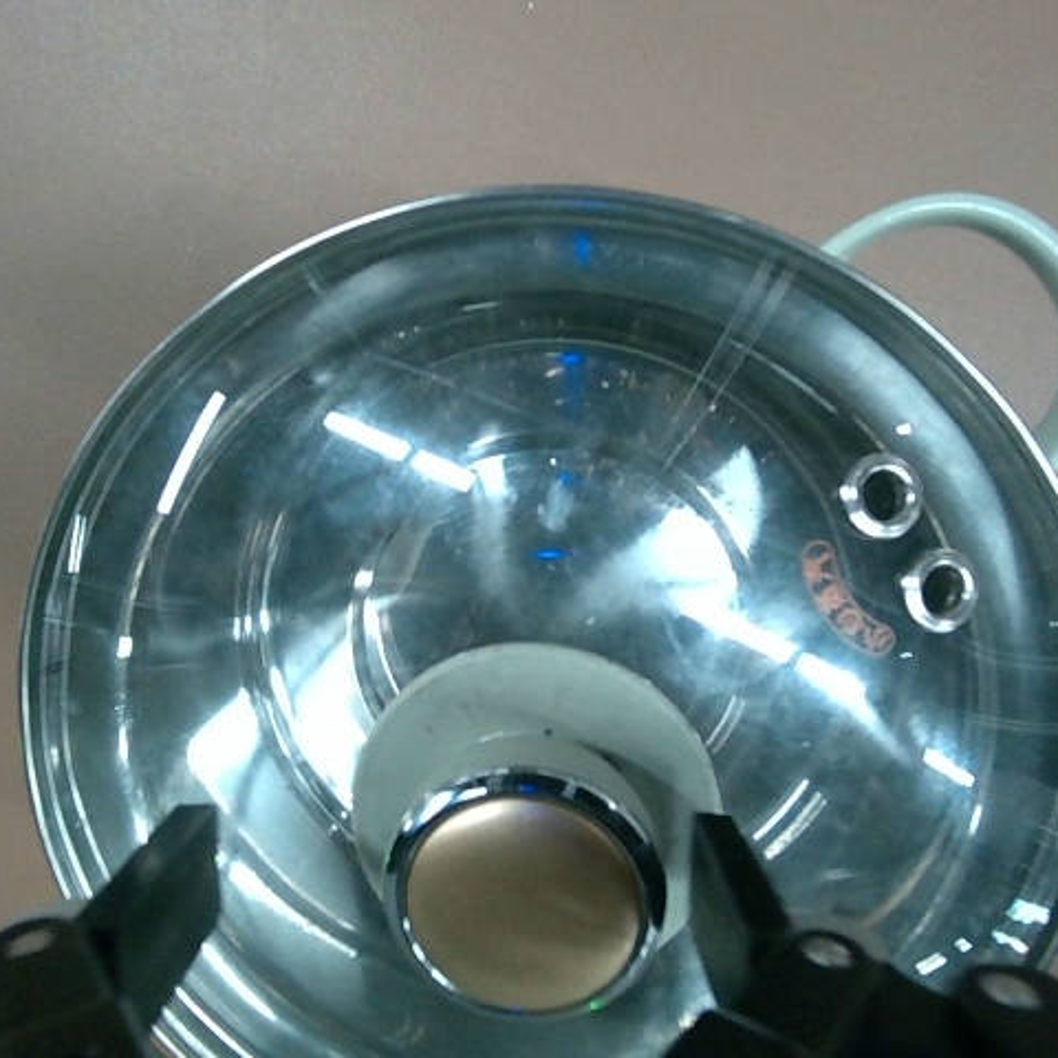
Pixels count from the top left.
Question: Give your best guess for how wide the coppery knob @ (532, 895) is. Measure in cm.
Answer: roughly 4.5 cm

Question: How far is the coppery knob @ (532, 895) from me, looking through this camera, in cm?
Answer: About 14.3 cm from the camera.

